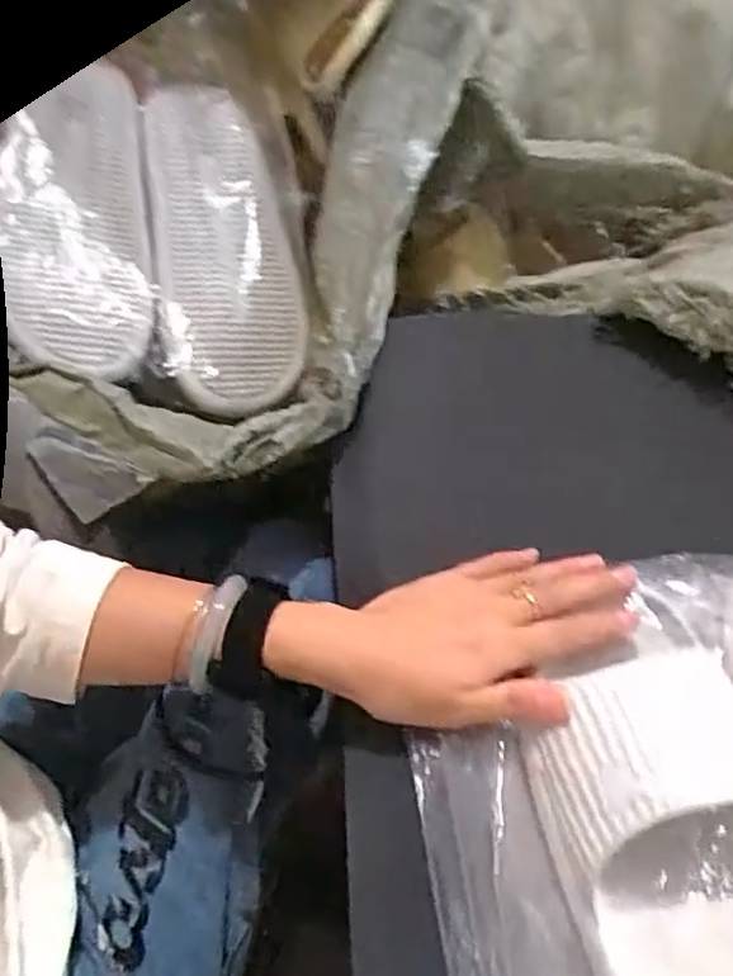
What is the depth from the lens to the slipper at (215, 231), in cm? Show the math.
Opposite edges: (215, 86), (241, 418)
True size across the view ≈ 26.7 cm
Apparent size = √((241 − 215)² + (418 − 86)²) = 333 px
Focal length ≈ 750 px
Distance from the camera = focal length × true size ÷ apparent size = 750 × 26.7 ÷ 333 = 60.1 cm
